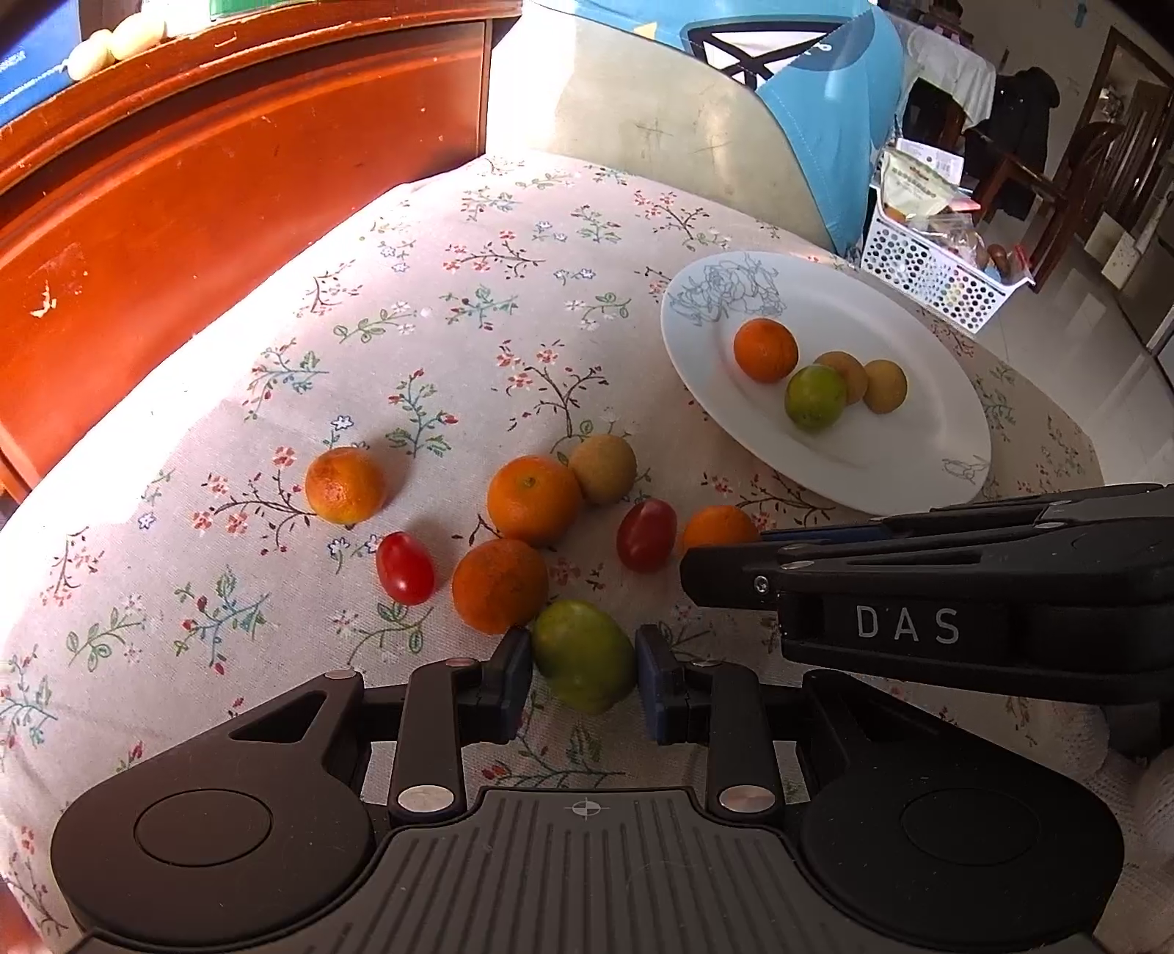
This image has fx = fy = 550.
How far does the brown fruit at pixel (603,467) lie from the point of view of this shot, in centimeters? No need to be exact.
20 centimeters

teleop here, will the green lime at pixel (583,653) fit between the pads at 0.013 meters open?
nope

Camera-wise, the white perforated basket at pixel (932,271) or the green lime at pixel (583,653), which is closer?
the green lime

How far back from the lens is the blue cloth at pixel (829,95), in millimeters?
273 millimeters

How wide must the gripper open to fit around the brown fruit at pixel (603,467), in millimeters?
24 millimeters

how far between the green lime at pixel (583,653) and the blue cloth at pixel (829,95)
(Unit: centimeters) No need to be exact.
39 centimeters

